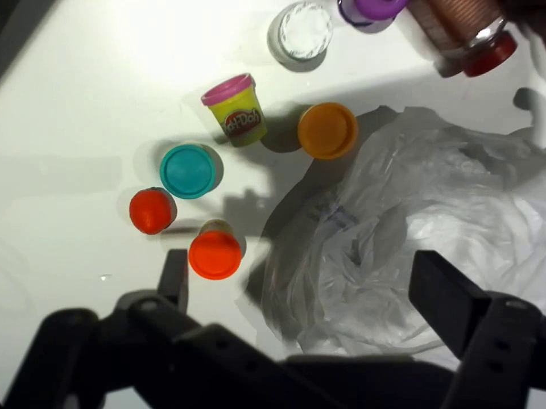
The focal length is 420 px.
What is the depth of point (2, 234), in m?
0.467
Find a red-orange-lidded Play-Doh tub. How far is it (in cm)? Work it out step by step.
Position in the image: (215, 255)
Edges: (195, 237), (239, 266)
Apparent size = sqrt((239 - 195)^2 + (266 - 237)^2) = 53 px
Actual size: about 4.7 cm
Distance = focal length * actual size / apparent size = 420 * 4.7 / 53 = 37.2 cm
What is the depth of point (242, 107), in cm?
36.9
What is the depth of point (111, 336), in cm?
11.0
